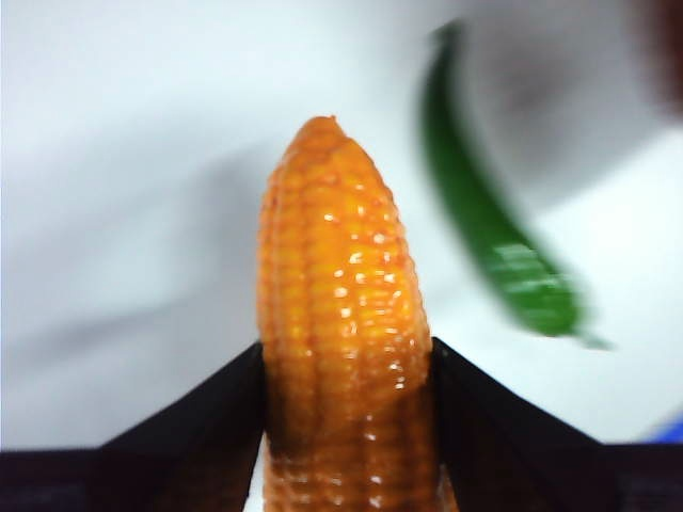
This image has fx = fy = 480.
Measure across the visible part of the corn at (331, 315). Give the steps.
True span ~ 4.0 cm
Edge pixels: (258, 318), (425, 312)
Apparent span = sqrt((425 - 258)**2 + (318 - 312)**2) = 167 px
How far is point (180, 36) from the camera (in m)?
0.215
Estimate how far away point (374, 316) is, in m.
0.107
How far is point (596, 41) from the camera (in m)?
0.245
